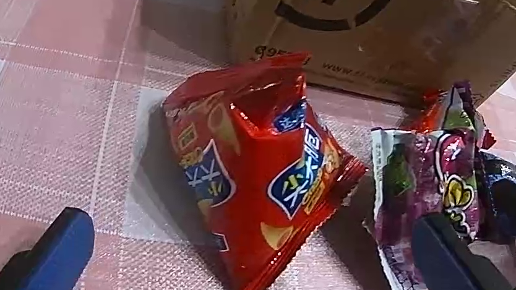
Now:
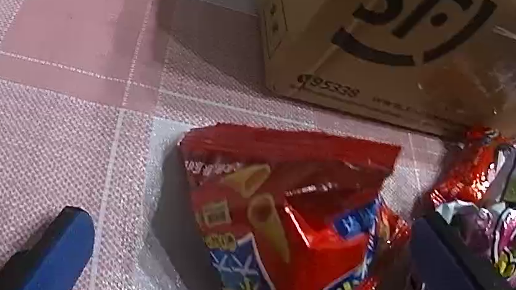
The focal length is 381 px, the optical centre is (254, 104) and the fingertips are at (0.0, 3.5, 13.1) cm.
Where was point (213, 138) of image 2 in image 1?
[185, 89]
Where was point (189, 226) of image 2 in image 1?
[170, 160]
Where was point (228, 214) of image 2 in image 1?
[195, 132]
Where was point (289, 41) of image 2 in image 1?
[244, 20]
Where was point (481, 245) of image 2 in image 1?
[423, 164]
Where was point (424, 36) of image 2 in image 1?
[351, 1]
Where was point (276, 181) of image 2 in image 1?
[227, 95]
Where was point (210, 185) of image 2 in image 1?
[183, 120]
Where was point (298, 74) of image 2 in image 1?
[255, 47]
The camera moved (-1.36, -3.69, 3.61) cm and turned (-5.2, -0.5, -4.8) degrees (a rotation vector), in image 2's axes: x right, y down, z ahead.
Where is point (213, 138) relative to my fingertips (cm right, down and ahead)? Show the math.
In image 1: (185, 89)
Lens distortion: small
Without the rotation = (185, 89) rotated by (5.2, 0.5, 4.8) degrees = (191, 49)
Parallax in y = 49 − 138 = -89 px
Pixels from centre = 49 − 104 = -55 px
Depth = (focal length × move down − pixels from centre × move ahead) / parallax = (381 × (-3.69) − (-55) × 3.61) / (-89) = (-1405.89 − (-198.55)) / (-89) = -1207.34 / (-89) = 13.6 cm
Right of the camera = (x − centre x) × depth / focal length = (213 − 254) × 13.6 / 381 = -1.5 cm
Down from the camera = (y − centre y) × depth / focal length = (138 − 104) × 13.6 / 381 = 1.2 cm
From the fingertips = (right, down, depth) − fingertips = (-1.5, 1.2, 13.6) − (0.0, 3.5, 13.1) = (-1.5, -2.3, 0.5) cm
Between the fingers? no
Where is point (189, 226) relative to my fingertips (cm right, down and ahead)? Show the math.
In image 1: (170, 160)
Lens distortion: small
Without the rotation = (170, 160) rotated by (5.2, 0.5, 4.8) degrees = (171, 118)
Parallax in y = 118 − 226 = -108 px
Pixels from centre = 118 − 104 = 14 px
Depth = (focal length × move down − pixels from centre × move ahead) / parallax = (381 × (-3.69) − 14 × 3.61) / (-108) = (-1405.89 − 50.54) / (-108) = -1456.43 / (-108) = 13.5 cm
Right of the camera ≈ -2.4 cm
Down from the camera ≈ 4.5 cm
From the fingertips = (right, down, depth) − fingertips = (-2.4, 4.5, 13.5) − (0.0, 3.5, 13.1) = (-2.4, 1.0, 0.4) cm
Between the fingers? maybe
